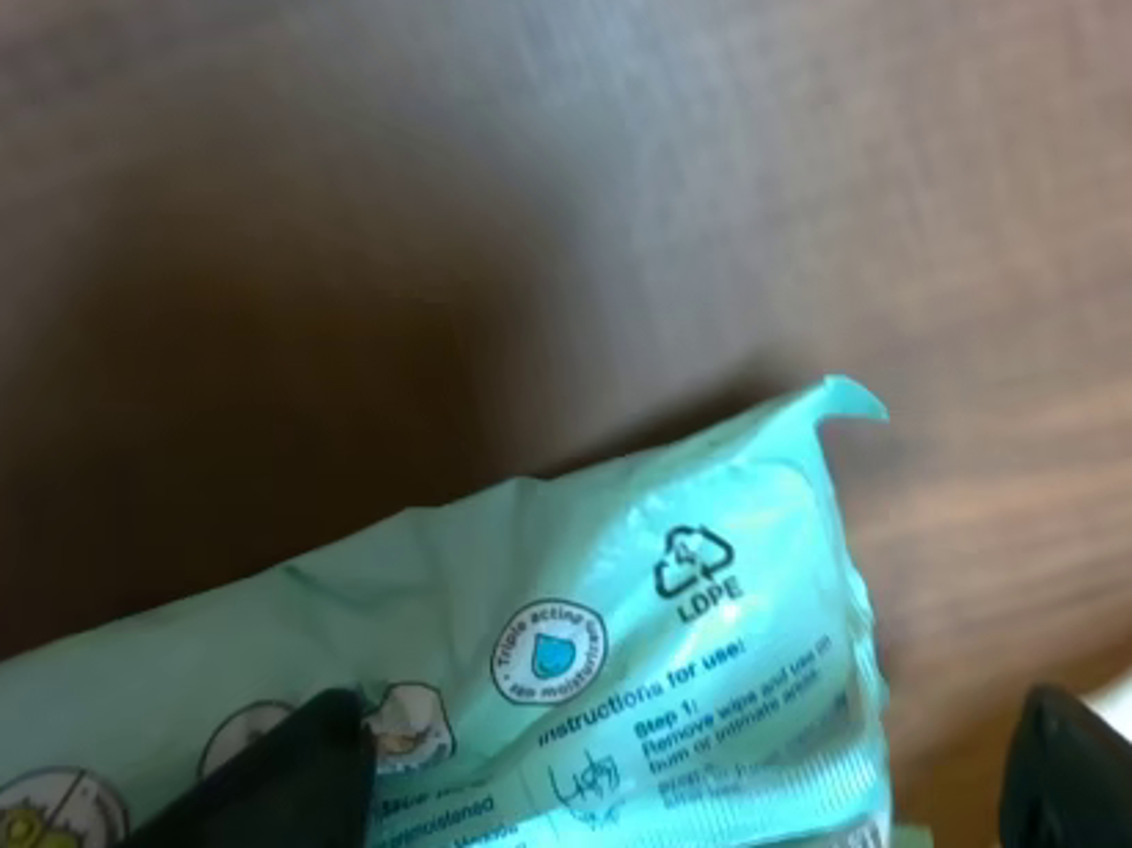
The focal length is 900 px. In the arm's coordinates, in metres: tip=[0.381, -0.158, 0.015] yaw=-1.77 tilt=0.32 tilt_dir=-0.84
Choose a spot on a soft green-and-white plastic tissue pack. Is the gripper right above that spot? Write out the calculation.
Soft green-and-white plastic tissue pack: pixel (590, 629)
Spot straight below the gripper: (619, 742)
Gap right in the image ≈ -0.002 m
Gap up in the image ≈ 0.012 m
Image right, in the arm's axes = (cos(yaw), sin(yaw)) = (cos(-1.77), sin(-1.77)) = (-0.198, -0.980)
Image up, in the arm's axes = (-sin(yaw), cos(yaw)) = (0.980, -0.198)
Move = gap right * image right + gap up * image up = -0.002 * (-0.198, -0.980) + 0.012 * (0.980, -0.198) = (0.012, 0.000) m
New position = tip + move = (0.381, -0.158) + (0.012, 0.000) = (0.393, -0.158) m
Distance to move = sqrt(0.012^2 + 0.000^2) = 0.012 m
Lined up (within 0.02 m)? 0.012 < 0.02, so yes
